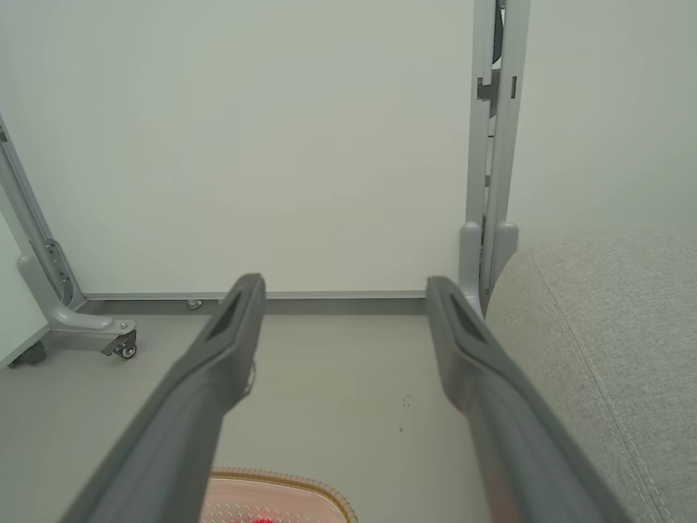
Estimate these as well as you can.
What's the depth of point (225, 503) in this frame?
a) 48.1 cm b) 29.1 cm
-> a)
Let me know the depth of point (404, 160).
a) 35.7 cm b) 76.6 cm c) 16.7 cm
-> b)
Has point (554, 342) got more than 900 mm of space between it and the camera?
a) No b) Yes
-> a)
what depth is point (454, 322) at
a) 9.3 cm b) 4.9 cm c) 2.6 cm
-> a)
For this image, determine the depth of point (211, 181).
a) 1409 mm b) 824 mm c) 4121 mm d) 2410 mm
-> b)
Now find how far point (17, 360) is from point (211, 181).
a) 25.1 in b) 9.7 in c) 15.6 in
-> a)
